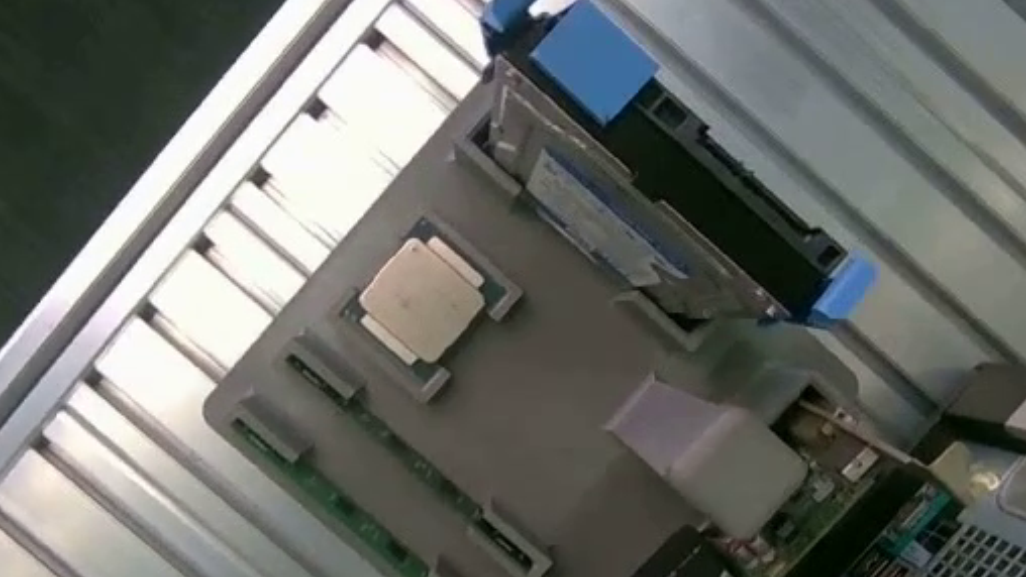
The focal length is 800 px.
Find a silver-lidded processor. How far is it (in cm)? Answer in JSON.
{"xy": [425, 295], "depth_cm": 33.5}
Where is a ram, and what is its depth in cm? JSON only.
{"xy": [362, 523], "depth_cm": 34.4}
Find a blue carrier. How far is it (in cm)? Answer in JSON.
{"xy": [637, 210], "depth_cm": 22.0}
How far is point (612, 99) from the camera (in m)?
0.194
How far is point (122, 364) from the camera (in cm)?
36.1
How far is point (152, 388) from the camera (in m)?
0.361
